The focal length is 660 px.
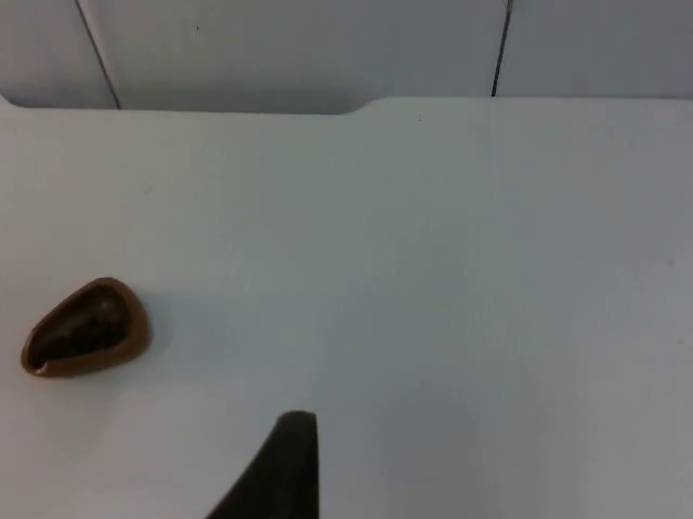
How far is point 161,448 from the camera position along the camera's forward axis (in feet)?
1.551

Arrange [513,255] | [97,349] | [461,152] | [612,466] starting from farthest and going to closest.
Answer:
[461,152] > [513,255] > [97,349] > [612,466]

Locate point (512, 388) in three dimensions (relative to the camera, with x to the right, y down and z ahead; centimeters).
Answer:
(12.3, 8.2, 48.9)

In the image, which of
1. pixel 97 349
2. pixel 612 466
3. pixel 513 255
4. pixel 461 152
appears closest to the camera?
pixel 612 466

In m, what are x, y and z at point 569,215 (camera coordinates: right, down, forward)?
(0.196, -0.055, 0.583)

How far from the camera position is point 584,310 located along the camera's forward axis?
1.723 feet

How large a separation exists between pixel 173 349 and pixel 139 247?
0.114m

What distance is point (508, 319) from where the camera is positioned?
0.523 metres

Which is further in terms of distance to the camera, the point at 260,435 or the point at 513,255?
the point at 513,255

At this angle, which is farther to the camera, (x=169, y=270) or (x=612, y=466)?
(x=169, y=270)

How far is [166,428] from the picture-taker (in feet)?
1.578

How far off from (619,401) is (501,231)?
17.2 cm

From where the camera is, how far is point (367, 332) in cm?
52.1

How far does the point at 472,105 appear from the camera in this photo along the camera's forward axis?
0.672m

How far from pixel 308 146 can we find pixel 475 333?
257 millimetres

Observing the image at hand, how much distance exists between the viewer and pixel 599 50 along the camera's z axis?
2.036ft

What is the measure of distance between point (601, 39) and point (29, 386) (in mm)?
571

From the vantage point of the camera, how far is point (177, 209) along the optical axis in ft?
1.985

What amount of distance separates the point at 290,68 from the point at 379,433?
0.385 meters

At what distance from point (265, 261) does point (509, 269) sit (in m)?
0.206

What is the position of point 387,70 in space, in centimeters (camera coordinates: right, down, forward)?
(4.2, -20.7, 65.9)

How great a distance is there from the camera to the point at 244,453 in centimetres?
46.8
